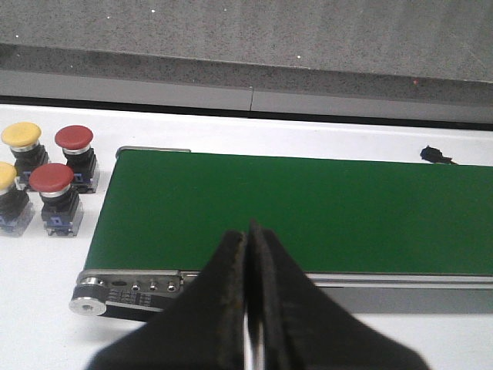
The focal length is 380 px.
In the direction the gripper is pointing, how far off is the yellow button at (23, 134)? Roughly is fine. 0.30m.
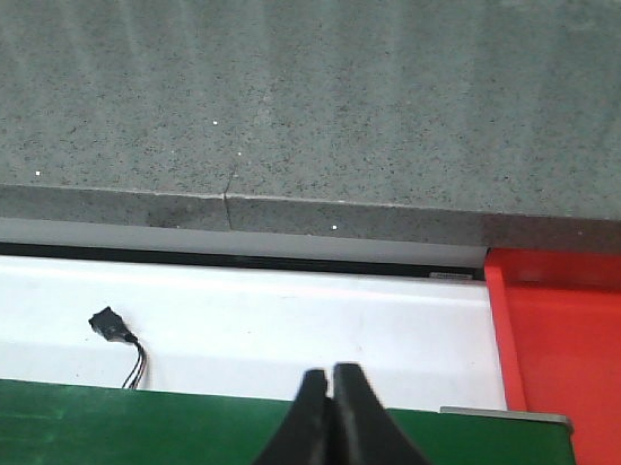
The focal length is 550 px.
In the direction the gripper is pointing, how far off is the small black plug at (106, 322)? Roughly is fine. 0.33m.
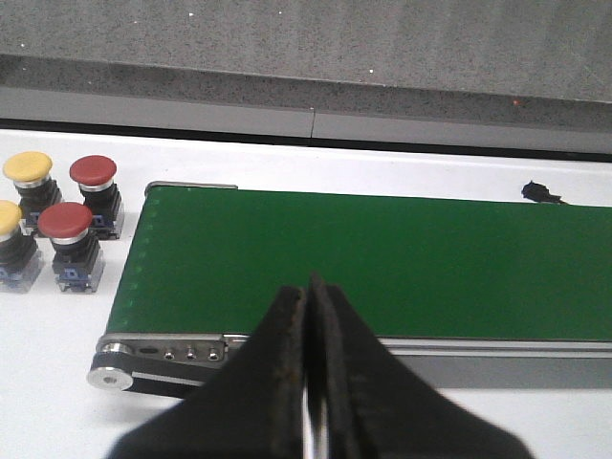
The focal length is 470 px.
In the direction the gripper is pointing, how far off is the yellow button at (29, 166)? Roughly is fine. 0.30m.
